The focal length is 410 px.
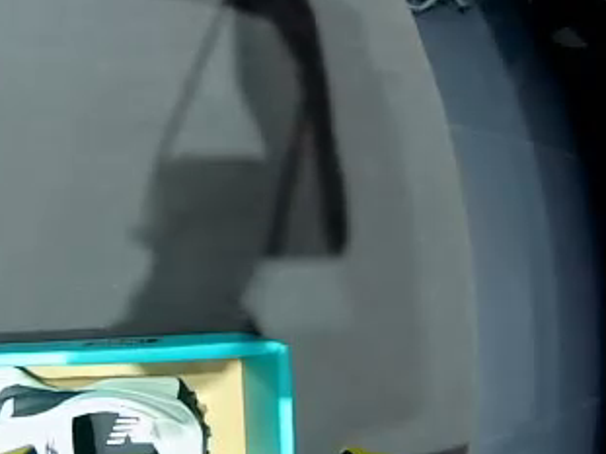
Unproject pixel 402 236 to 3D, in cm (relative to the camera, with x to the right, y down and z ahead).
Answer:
(11.0, 0.8, 44.9)

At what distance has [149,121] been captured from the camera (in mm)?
391

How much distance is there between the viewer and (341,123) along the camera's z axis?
45.7cm

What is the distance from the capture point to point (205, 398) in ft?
1.14

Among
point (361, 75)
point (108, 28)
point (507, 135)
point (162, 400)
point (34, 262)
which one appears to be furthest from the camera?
point (507, 135)

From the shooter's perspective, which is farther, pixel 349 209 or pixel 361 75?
pixel 361 75

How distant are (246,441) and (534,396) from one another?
1.59 meters

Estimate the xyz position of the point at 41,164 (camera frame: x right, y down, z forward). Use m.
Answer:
(-0.252, -0.073, 0.349)

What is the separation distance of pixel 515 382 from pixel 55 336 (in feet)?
5.32

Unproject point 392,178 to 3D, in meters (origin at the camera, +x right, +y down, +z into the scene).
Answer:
(0.103, -0.057, 0.462)

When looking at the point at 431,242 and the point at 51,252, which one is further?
the point at 431,242

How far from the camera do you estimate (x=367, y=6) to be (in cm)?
51.9

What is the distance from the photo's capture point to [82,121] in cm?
37.1

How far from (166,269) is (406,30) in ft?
1.50

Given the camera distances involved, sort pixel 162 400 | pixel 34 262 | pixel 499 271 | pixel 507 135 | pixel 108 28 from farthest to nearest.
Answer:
pixel 507 135 > pixel 499 271 > pixel 108 28 > pixel 34 262 > pixel 162 400

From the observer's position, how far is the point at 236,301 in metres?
0.38

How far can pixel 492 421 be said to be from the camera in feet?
4.41

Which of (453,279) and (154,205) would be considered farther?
(453,279)

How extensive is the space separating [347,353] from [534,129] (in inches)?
72.66

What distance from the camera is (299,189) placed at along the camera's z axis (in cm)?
42.2

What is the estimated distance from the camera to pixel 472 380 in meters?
0.45

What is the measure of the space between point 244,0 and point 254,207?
0.899 ft

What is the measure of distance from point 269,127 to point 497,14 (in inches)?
85.79
